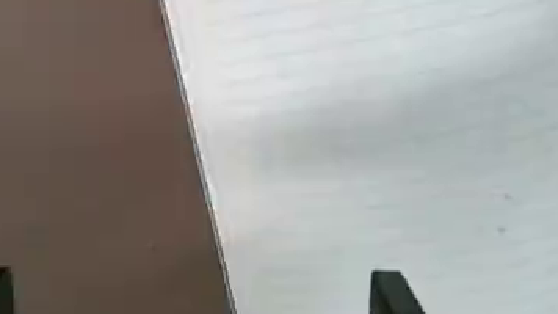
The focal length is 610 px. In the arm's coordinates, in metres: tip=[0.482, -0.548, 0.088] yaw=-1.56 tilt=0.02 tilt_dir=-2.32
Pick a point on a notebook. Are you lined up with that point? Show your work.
Notebook: at (449, 24)
Where the gripper would land: (207, 176)
Gap right in the picture: about 0.092 m
Gap up in the picture: about 0.060 m
Picture right, in the arm's axes = (cos(yaw), sin(yaw)) = (cos(-1.56), sin(-1.56)) = (0.011, -1.000)
Picture up, in the arm's axes = (-sin(yaw), cos(yaw)) = (1.000, 0.011)
Move = gap right * picture right + gap up * picture up = 0.092 * (0.011, -1.000) + 0.060 * (1.000, 0.011) = (0.061, -0.091) m
Target = tip + move = (0.482, -0.548) + (0.061, -0.091) = (0.543, -0.639) m
Distance to move = sqrt(0.061^2 + (-0.091)^2) = 0.110 m
Lined up (within 0.02 m)? 0.110 >= 0.02, so no
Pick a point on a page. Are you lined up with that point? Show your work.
Page: at (358, 2)
Where the gripper would land: (207, 176)
Gap right in the picture: about 0.058 m
Gap up in the picture: about 0.068 m
Picture right, in the arm's axes = (cos(yaw), sin(yaw)) = (cos(-1.56), sin(-1.56)) = (0.011, -1.000)
Picture up, in the arm's axes = (-sin(yaw), cos(yaw)) = (1.000, 0.011)
Move = gap right * picture right + gap up * picture up = 0.058 * (0.011, -1.000) + 0.068 * (1.000, 0.011) = (0.069, -0.057) m
Target = tip + move = (0.482, -0.548) + (0.069, -0.057) = (0.551, -0.605) m
Distance to move = sqrt(0.069^2 + (-0.057)^2) = 0.089 m
Lined up (within 0.02 m)? 0.089 >= 0.02, so no
